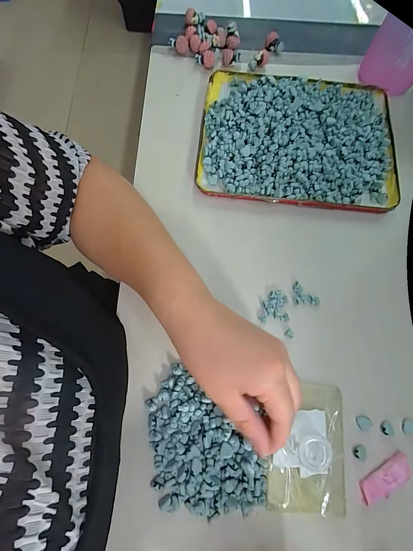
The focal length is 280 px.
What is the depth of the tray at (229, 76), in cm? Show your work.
Edge pixels: (199, 133), (396, 153)
True span ≈ 25.2 cm
Span in pixels = √((396 - 199)² + (153 - 133)²) = 198 px
Depth = focal length × true span / span in pixels = 280 × 25.2 / 198 = 35.6 cm
